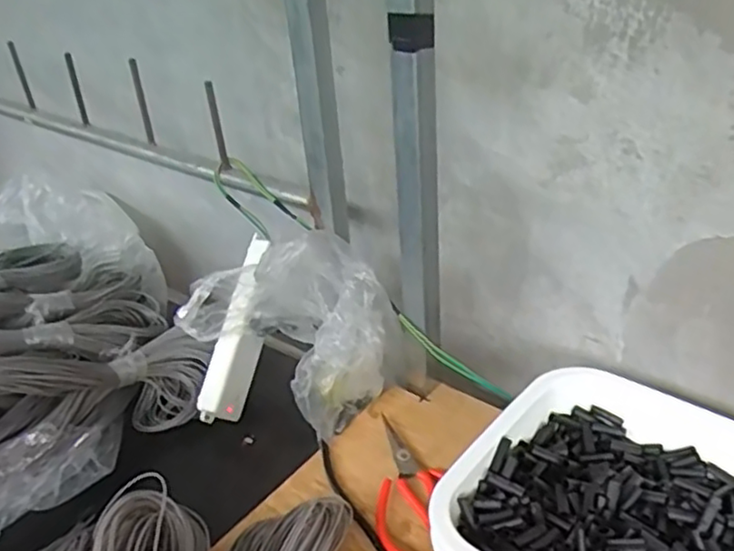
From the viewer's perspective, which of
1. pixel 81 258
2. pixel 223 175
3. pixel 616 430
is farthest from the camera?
pixel 81 258

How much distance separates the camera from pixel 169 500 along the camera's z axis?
1.524 ft

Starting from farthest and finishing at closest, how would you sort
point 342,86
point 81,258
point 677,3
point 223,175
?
point 81,258 → point 223,175 → point 342,86 → point 677,3

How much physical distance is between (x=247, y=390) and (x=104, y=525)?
0.992 ft

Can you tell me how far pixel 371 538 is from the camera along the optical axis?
1.741 feet

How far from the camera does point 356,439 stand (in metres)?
0.626

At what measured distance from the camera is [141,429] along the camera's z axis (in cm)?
72.3

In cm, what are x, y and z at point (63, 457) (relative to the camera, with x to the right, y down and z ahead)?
(-29.5, 17.7, 66.0)

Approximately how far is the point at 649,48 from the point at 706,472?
1.005 feet

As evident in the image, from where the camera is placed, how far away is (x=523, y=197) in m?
0.598

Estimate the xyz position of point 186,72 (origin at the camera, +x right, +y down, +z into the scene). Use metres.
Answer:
(-0.233, -0.263, 0.879)

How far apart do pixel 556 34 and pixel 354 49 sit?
21.1cm

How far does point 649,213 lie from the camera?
0.529 metres

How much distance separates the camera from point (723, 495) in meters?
0.477

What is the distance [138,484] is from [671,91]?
465 millimetres

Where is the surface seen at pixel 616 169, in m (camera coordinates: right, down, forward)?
(0.195, -0.083, 0.530)

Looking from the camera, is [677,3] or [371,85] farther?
[371,85]

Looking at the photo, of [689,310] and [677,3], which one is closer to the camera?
[677,3]

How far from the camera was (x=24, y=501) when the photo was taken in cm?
64.4

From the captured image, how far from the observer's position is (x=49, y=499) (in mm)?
656

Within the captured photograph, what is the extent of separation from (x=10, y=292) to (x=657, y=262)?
26.43 inches

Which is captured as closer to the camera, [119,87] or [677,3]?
[677,3]

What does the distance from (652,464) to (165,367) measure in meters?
0.492
